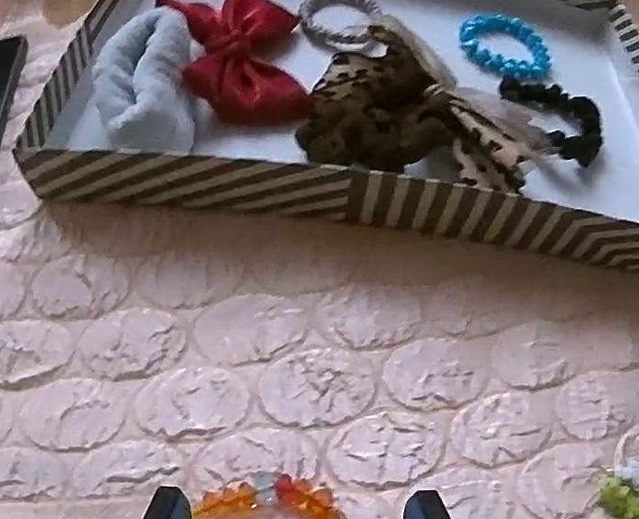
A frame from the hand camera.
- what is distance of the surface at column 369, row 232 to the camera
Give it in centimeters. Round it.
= 25
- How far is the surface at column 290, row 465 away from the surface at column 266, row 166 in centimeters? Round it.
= 11
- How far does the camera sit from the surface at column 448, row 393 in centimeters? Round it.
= 21
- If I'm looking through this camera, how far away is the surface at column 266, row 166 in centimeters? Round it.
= 22
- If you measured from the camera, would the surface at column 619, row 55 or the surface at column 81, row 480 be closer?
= surface at column 81, row 480
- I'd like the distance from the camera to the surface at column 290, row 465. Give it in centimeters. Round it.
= 19
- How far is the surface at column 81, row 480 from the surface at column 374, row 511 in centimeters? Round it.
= 11
